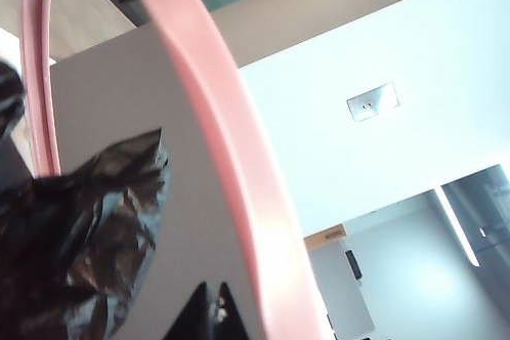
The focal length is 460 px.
The black garbage bag at pixel (x=13, y=216), left or right of the fingertips, and how much? A rough figure will do. Spell it out. Left: nine centimetres.
I need the approach-axis distance from the fingertips to the black garbage bag at pixel (x=13, y=216). A rough figure will do. Spell it out. Seven centimetres.
